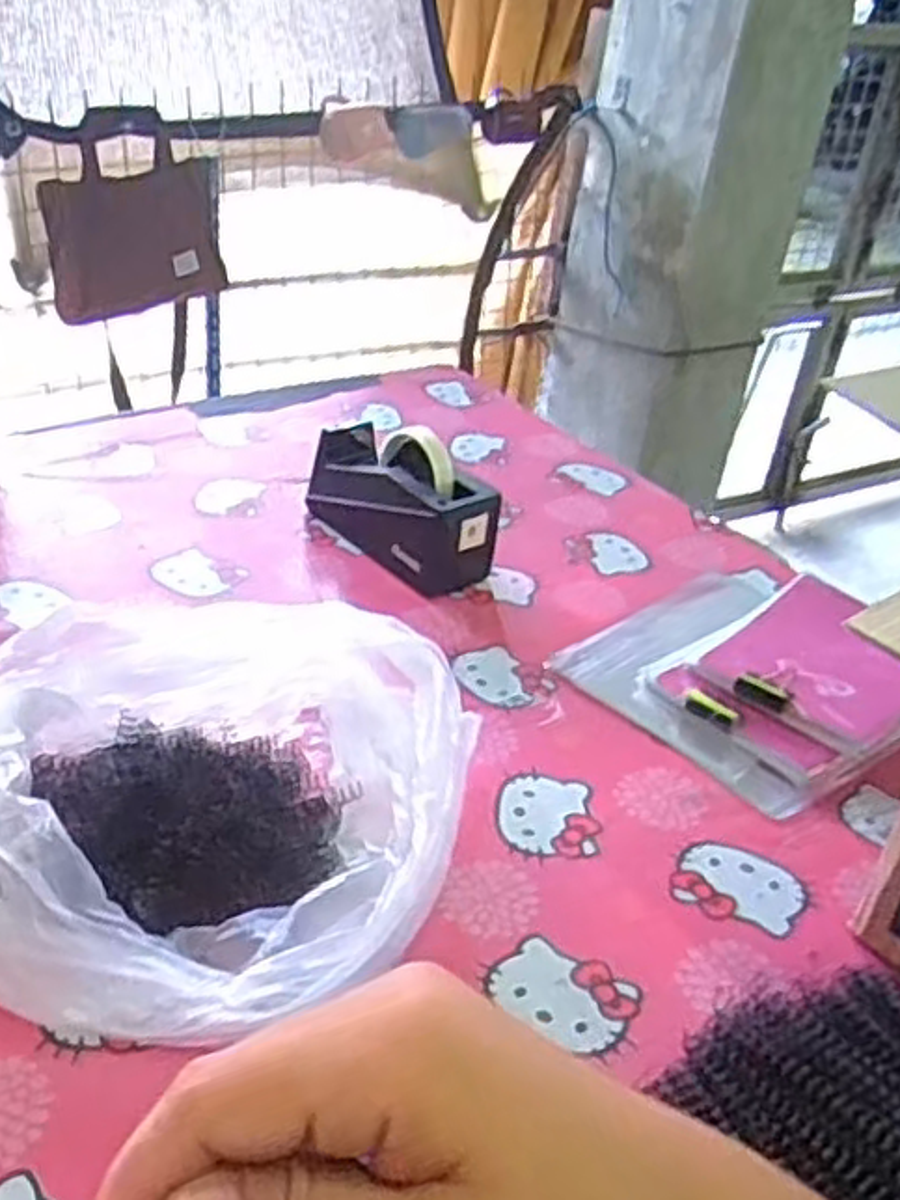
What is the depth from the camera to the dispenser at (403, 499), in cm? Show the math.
Edges: (319, 439), (493, 560)
Physical span across the view ≈ 19.9 cm
Span in the image = sqrt((493 - 319)^2 + (560 - 439)^2) = 212 px
Focal length ≈ 1110 px
Depth = focal length * physical span / span in the image = 1110 * 19.9 / 212 = 104.2 cm
